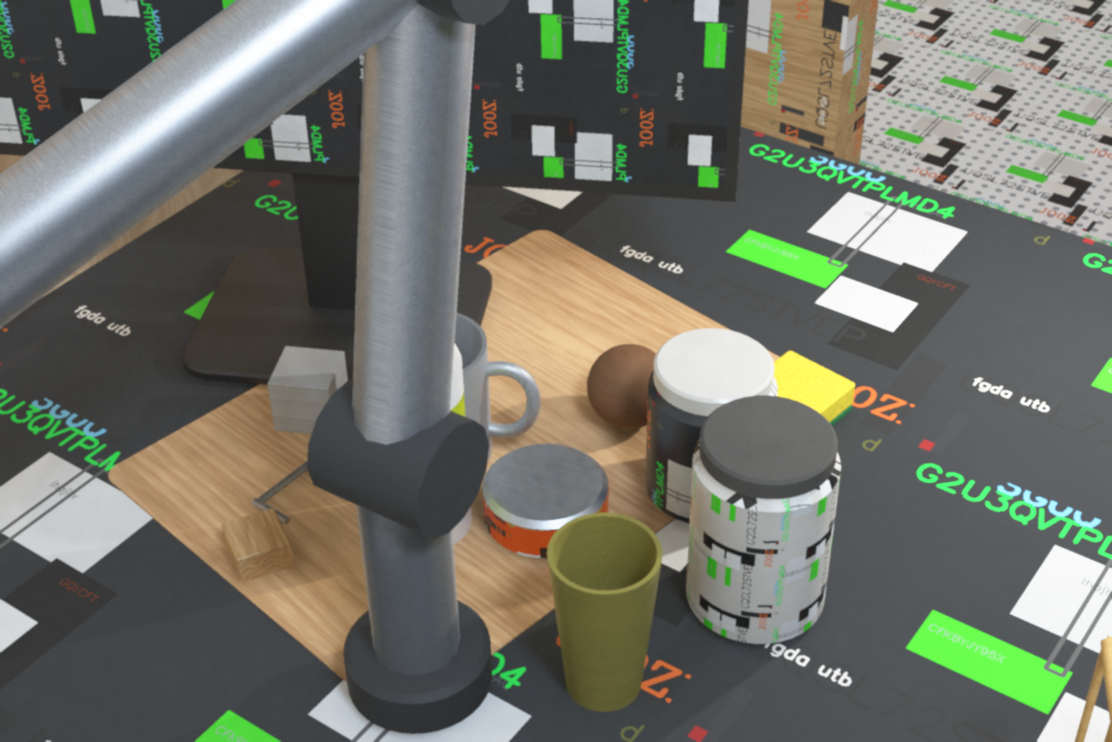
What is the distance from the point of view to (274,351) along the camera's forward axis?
126.3cm

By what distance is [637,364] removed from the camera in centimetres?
116.5

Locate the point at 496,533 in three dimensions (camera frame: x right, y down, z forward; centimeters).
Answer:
(-4.0, 10.9, 110.0)

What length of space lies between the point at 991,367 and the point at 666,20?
37.8cm

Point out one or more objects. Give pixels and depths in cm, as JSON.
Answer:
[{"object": "cube", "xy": [304, 386], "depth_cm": 117.4}, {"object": "jar", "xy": [762, 519], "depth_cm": 96.5}]

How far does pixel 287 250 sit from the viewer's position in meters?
1.370

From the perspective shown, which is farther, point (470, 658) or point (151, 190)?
point (470, 658)

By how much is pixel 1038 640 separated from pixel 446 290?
1.518ft

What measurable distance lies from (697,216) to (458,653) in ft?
1.834

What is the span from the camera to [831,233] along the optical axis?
1400mm

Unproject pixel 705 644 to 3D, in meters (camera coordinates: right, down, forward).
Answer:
(0.094, 0.172, 1.039)

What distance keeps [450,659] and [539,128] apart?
39.2 centimetres

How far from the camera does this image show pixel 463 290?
1322 millimetres

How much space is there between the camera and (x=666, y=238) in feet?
4.582

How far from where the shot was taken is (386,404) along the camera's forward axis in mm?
857

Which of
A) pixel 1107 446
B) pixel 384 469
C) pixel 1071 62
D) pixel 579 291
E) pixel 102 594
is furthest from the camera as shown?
pixel 1071 62

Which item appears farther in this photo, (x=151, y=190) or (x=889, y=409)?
(x=889, y=409)

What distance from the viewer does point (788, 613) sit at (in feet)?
3.339
